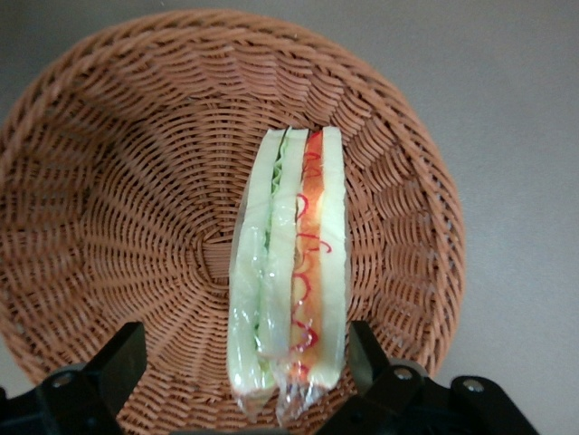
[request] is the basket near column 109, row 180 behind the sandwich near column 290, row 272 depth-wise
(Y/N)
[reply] Y
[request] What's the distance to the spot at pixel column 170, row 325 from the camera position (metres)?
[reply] Somewhere near 0.263 metres.
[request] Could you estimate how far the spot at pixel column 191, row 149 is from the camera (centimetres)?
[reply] Roughly 23.4 centimetres from the viewpoint.
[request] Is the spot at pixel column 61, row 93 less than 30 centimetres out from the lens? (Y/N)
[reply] Y
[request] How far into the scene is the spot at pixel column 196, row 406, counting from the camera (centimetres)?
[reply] That's 26.1 centimetres.
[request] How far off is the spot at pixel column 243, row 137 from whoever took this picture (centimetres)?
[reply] The depth is 23.0 centimetres.
